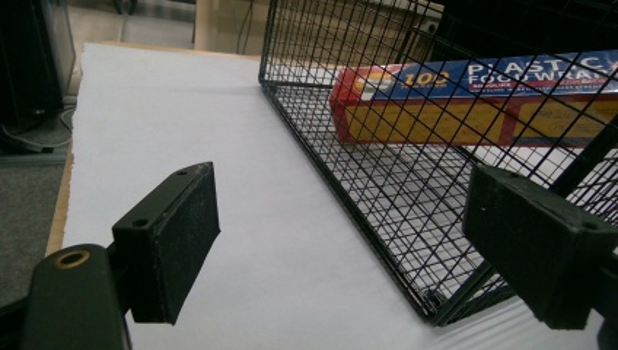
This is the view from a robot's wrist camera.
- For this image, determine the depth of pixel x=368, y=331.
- About 17.2 cm.
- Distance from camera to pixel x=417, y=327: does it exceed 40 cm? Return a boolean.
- False
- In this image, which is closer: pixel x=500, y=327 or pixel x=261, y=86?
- Pixel x=500, y=327.
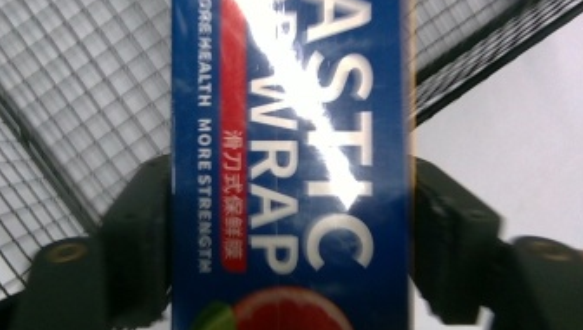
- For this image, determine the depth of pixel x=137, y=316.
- About 6.6 cm.
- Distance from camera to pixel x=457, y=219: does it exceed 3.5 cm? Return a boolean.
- True
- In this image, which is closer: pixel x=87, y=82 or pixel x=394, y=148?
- Pixel x=394, y=148.
